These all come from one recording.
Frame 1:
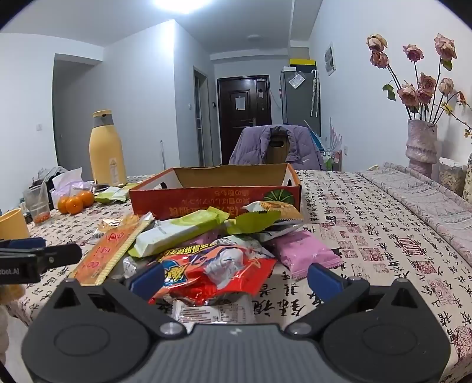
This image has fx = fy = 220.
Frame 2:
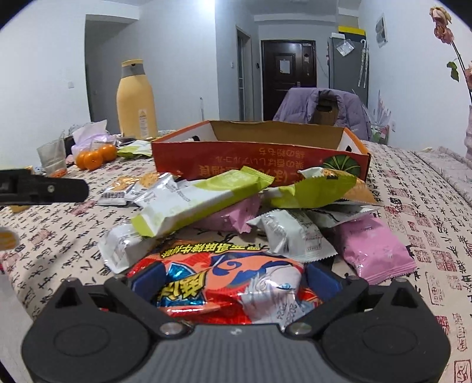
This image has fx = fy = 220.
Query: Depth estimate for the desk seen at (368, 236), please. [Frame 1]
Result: 0.32 m
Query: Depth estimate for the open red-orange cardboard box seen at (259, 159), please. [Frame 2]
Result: 0.29 m
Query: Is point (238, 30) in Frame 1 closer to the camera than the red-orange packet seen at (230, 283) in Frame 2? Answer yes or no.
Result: No
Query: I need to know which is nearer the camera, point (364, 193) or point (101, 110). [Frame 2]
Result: Point (364, 193)
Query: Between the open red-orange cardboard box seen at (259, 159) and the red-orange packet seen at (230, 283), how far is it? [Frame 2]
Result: 0.21 m
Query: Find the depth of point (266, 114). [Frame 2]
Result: 4.52 m
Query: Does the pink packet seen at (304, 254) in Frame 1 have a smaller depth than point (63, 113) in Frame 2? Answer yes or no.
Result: Yes
